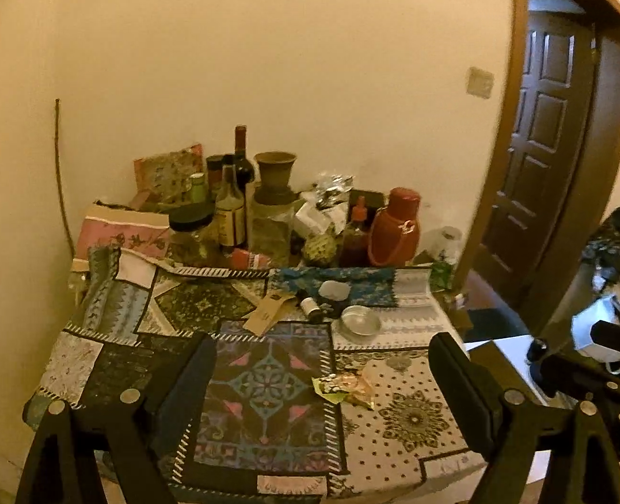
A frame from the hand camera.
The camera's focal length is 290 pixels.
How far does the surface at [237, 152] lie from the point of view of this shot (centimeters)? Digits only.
61.4
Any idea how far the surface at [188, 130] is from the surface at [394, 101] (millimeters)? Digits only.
571
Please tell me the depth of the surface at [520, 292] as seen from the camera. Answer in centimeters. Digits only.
146.9
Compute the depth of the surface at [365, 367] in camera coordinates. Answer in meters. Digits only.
0.426
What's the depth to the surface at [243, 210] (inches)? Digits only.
25.5
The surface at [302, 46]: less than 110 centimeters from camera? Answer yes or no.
yes
